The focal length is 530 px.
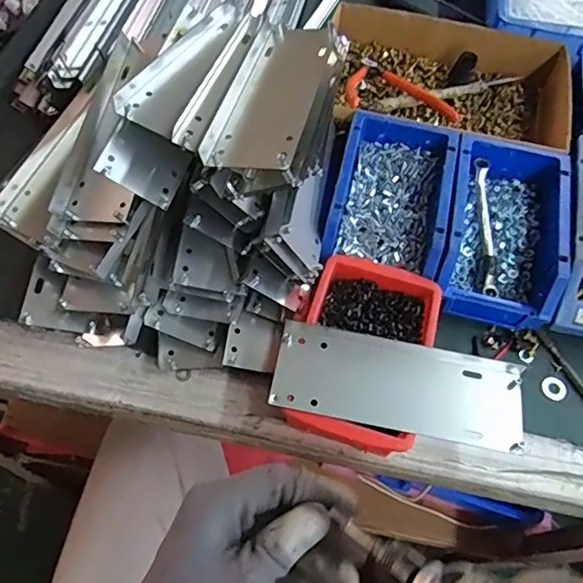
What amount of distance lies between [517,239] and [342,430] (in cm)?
25.2

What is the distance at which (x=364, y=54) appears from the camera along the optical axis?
632mm

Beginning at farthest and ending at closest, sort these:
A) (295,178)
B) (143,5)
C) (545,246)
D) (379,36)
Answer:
(379,36) → (143,5) → (545,246) → (295,178)

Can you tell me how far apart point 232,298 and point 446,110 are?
34.4 cm

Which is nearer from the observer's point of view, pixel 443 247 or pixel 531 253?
pixel 443 247

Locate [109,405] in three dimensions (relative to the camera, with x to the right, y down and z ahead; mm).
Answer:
(-146, 92, 425)

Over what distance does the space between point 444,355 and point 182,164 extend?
0.258 metres

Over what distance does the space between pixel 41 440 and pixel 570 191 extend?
0.756 metres

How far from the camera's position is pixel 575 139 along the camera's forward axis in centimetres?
49.6

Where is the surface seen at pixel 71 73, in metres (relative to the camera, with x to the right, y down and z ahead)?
(-0.199, -0.197, 0.479)

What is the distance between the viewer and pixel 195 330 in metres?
0.451

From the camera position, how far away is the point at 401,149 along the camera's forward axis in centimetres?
51.7

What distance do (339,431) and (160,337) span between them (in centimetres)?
17.1

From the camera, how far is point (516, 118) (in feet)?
1.972

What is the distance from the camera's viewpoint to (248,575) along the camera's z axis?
262 millimetres

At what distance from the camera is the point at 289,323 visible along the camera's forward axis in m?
0.410

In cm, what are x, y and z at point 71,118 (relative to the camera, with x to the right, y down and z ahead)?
(-18.9, -14.9, 45.5)

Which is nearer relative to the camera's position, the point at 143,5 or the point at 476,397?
the point at 476,397

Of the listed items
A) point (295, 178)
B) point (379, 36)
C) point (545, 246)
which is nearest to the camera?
point (295, 178)

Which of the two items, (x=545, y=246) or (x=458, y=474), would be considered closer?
(x=458, y=474)

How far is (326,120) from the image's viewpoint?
1.376ft

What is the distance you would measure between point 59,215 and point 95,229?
3.0 cm

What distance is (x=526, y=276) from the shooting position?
18.81 inches
